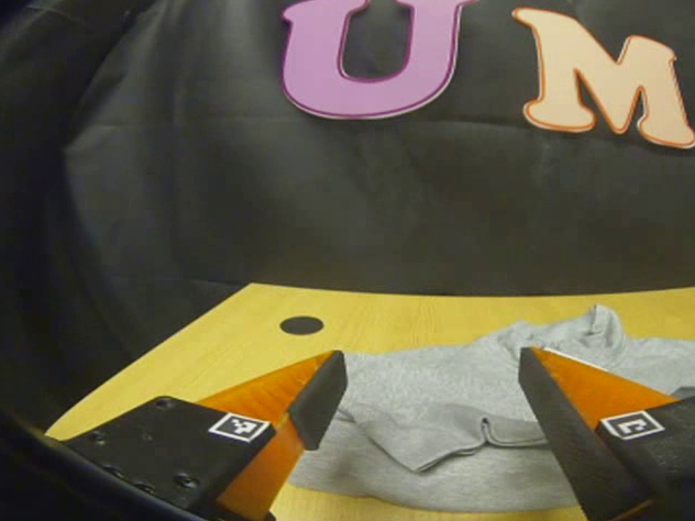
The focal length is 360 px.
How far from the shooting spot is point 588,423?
0.217 ft

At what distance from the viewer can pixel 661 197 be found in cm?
37.7

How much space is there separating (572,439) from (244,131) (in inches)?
20.46

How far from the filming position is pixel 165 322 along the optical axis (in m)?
0.608

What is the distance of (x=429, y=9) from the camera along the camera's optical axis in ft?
1.159

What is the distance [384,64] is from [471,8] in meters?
0.159

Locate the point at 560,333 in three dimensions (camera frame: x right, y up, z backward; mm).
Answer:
(232, -101, -335)

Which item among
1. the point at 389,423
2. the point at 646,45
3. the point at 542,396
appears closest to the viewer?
the point at 542,396

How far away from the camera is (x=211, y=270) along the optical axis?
0.561 metres

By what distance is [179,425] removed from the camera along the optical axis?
0.238 ft

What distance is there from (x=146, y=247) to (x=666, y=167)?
34.77 inches

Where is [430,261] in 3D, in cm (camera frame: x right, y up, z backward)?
(11.7, -0.2, -48.9)

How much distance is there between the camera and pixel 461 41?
363 mm

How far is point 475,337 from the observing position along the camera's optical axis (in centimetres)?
38.3

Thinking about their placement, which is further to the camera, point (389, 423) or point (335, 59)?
point (335, 59)

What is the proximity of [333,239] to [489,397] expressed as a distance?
0.324 meters

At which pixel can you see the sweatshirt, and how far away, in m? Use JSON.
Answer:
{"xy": [449, 411], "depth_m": 0.230}

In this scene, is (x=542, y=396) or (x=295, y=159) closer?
(x=542, y=396)
